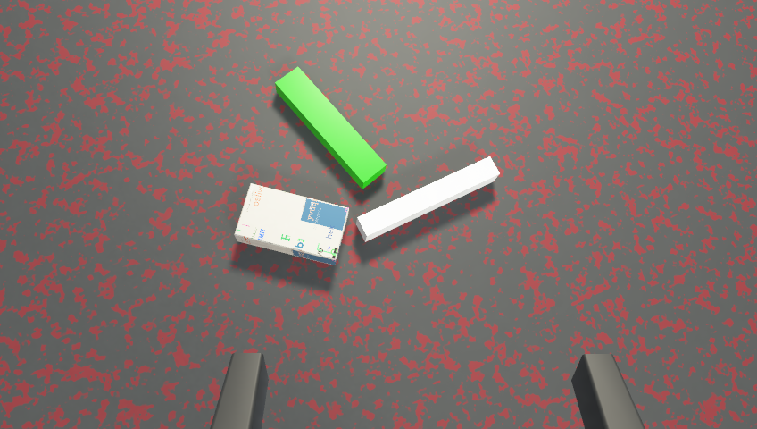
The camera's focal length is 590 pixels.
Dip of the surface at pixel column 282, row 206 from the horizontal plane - 0°
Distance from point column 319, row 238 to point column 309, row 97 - 13 cm
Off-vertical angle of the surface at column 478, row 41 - 90°
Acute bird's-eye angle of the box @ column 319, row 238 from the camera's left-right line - 13°
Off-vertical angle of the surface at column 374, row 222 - 90°
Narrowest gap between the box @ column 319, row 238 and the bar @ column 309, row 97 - 3 cm
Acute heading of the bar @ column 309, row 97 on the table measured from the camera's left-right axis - 49°
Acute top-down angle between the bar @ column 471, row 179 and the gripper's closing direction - 27°
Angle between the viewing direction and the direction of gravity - 17°
